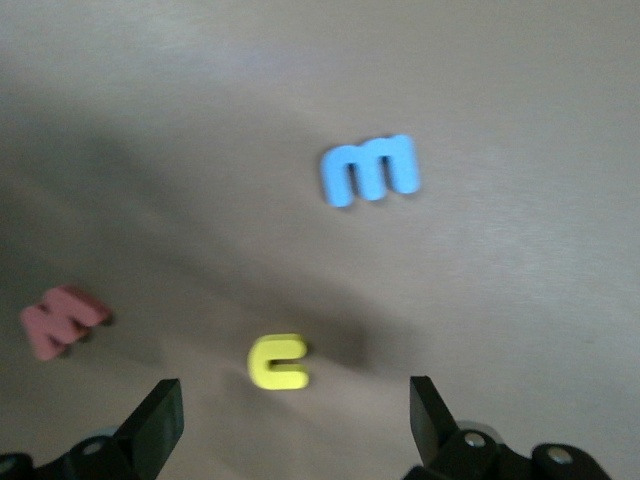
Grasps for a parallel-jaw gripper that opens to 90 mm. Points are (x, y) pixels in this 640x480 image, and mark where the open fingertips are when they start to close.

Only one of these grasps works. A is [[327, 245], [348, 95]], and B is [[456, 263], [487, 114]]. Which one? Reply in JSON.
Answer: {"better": "A", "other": "misses"}

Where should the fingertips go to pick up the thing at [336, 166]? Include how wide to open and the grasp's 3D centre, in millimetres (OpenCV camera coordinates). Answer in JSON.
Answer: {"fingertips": [[356, 114], [378, 223]], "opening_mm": 46, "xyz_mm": [19, -30, 162]}

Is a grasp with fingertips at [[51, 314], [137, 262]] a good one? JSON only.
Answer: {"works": false, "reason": "finger_hits_object"}

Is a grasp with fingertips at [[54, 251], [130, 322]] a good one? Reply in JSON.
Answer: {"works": false, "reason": "slips"}

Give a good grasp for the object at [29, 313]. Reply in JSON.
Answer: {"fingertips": [[30, 277], [96, 356]]}

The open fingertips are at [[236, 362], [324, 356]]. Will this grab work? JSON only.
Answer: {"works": true}

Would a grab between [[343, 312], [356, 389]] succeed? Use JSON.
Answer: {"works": false, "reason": "misses"}

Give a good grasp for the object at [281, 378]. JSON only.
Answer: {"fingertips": [[230, 360], [331, 357]]}

